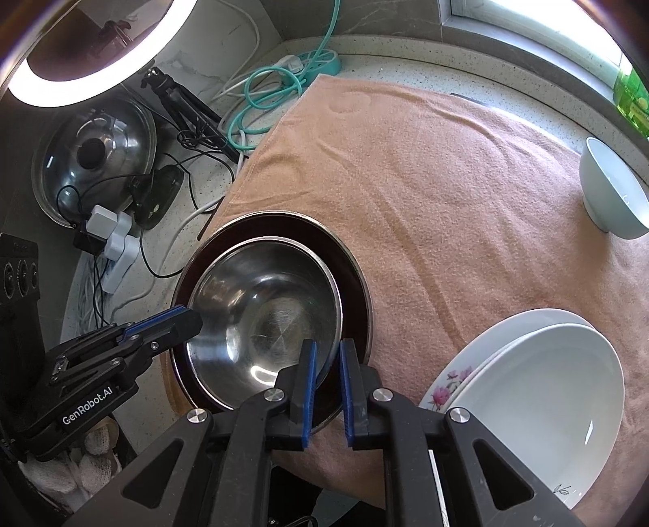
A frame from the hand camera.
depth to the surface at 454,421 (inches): 2.4
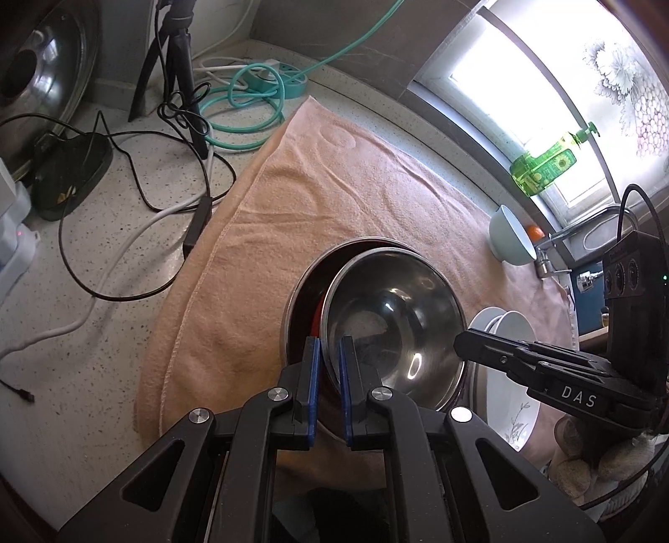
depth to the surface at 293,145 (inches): 10.6
